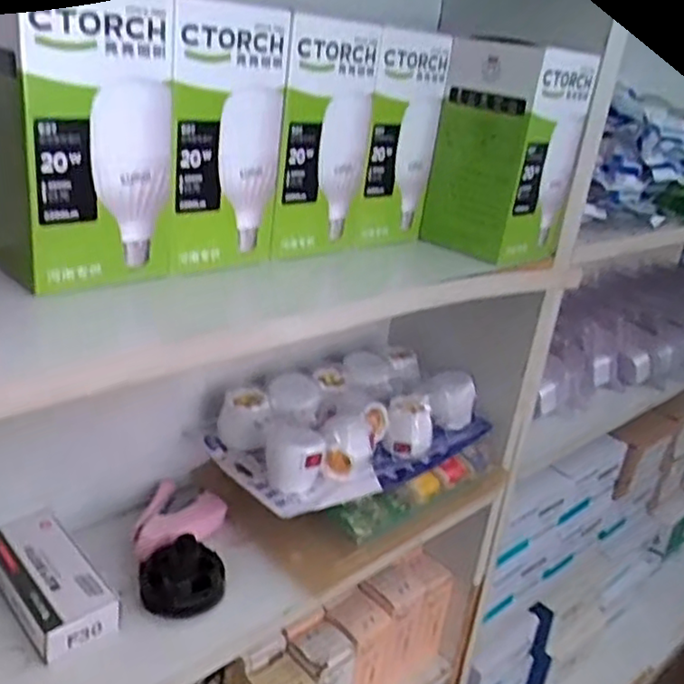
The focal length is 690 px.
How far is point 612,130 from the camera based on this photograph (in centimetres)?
75.1

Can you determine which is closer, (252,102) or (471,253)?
(252,102)

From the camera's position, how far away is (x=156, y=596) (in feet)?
1.744

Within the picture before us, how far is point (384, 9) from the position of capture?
0.728 meters

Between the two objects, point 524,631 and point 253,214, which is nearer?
point 253,214

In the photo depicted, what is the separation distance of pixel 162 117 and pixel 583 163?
1.289 feet

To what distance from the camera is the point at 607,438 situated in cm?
104.8

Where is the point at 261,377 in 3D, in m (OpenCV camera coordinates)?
(-0.078, 0.035, 0.678)

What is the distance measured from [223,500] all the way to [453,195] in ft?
1.181

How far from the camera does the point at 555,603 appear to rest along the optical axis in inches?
43.48

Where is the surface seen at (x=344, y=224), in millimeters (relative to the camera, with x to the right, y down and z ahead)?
(2, -100, 589)

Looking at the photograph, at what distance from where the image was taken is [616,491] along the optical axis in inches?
43.81

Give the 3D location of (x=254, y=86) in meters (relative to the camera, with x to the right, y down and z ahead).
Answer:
(-0.059, -0.174, 0.471)

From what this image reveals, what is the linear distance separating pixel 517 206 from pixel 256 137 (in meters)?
0.239

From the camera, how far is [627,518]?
1206 mm

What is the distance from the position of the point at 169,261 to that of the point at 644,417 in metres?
0.913

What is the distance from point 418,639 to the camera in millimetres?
830

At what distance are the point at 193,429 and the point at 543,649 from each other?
78.4 centimetres

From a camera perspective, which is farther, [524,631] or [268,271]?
[524,631]

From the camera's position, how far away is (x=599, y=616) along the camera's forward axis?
1.223m

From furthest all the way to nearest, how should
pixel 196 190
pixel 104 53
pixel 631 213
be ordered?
pixel 631 213 > pixel 196 190 > pixel 104 53

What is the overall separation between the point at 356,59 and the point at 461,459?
405 millimetres

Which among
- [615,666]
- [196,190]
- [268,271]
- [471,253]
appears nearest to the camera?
[196,190]
